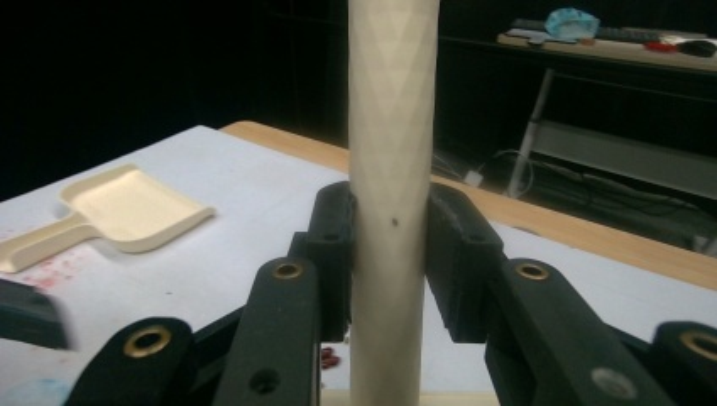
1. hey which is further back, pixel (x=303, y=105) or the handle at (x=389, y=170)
pixel (x=303, y=105)
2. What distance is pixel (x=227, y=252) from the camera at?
0.375 m
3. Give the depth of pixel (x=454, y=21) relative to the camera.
1.264 m
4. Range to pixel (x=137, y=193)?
0.457 m
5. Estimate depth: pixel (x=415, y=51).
0.084 m
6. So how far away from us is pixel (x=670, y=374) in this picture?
0.057 m
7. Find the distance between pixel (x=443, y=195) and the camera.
0.095 m
